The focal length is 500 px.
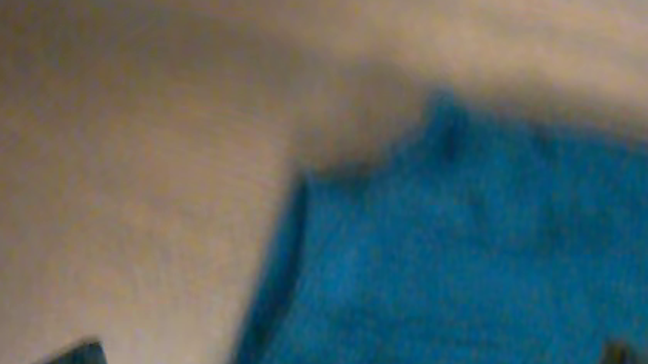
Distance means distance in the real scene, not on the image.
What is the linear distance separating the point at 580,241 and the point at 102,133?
0.887ft

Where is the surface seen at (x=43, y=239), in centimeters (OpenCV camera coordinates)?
(-15.8, 3.3, 29.3)

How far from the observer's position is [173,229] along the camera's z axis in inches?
10.96

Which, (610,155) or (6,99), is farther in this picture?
(6,99)

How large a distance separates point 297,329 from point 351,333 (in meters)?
0.026

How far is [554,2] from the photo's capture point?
270mm

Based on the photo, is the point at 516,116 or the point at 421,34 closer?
the point at 516,116

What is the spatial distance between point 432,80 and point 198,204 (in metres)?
0.145

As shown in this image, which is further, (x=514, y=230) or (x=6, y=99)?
(x=6, y=99)

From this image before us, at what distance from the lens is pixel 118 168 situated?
0.296 meters

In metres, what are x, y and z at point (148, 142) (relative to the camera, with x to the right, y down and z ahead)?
(-0.101, -0.023, 0.297)

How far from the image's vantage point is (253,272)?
262mm

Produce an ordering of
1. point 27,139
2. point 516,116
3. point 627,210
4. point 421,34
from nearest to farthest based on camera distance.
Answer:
1. point 627,210
2. point 516,116
3. point 421,34
4. point 27,139

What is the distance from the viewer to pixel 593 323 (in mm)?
219

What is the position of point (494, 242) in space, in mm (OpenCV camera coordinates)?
(83, 30, 238)

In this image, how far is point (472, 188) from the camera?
0.805 ft

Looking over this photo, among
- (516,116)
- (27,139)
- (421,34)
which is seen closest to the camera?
(516,116)

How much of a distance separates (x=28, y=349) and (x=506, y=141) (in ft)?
0.902

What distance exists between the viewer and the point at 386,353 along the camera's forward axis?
231 millimetres

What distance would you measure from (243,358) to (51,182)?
0.157 meters

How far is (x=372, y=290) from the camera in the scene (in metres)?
0.242

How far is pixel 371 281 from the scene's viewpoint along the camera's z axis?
24.3 centimetres

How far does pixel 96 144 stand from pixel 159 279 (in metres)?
0.094
